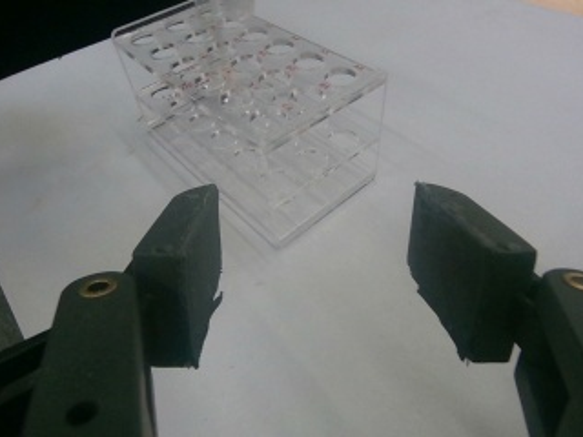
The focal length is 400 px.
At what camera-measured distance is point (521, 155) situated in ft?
0.832

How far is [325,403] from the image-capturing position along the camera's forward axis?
16.7 centimetres

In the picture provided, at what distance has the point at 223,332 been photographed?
7.52 inches

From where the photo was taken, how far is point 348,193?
0.239 metres

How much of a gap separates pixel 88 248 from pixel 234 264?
0.089 metres

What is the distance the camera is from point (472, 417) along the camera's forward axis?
160 millimetres

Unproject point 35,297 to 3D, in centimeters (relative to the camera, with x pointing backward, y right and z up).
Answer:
(-21.1, -13.8, -4.3)

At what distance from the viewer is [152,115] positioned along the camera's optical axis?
296mm

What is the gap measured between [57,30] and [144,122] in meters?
0.663

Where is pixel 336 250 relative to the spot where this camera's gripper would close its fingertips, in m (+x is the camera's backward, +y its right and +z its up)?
(-0.104, 0.017, -0.011)

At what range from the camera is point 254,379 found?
6.93 inches

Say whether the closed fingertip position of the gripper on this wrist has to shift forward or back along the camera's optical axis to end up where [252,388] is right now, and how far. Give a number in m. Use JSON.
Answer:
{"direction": "forward", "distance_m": 0.061}

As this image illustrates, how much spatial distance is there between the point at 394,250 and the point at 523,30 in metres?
0.281

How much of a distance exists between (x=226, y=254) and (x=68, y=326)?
0.523 feet

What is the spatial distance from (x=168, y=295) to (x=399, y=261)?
15.7cm

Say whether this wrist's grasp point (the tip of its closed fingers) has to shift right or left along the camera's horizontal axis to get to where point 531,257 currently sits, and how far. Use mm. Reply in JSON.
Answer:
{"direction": "right", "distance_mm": 36}

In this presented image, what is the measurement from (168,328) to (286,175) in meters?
0.144

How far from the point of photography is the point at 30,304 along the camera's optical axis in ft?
0.682

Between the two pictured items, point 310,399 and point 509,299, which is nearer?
point 509,299

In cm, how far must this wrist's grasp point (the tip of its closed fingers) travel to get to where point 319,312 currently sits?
9.1

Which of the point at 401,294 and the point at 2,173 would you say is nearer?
the point at 401,294

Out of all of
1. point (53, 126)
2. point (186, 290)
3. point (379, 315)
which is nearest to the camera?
point (186, 290)

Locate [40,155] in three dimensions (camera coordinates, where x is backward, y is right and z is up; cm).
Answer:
(-28.8, -18.5, 4.6)

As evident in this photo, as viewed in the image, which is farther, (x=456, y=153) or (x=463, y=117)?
(x=463, y=117)

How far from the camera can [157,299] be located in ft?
0.245

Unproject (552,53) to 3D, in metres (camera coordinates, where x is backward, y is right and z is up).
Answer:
(-0.326, 0.216, 0.136)

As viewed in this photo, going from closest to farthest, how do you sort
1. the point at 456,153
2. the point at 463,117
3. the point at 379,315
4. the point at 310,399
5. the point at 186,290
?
the point at 186,290 < the point at 310,399 < the point at 379,315 < the point at 456,153 < the point at 463,117
